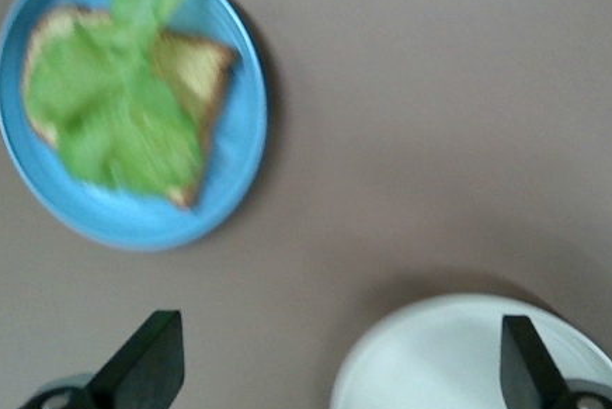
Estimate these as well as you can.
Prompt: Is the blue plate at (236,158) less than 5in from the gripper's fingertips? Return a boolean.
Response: false

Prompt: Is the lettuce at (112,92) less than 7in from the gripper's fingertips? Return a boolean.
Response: false

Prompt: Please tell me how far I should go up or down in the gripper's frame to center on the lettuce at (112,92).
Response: up 2.4in

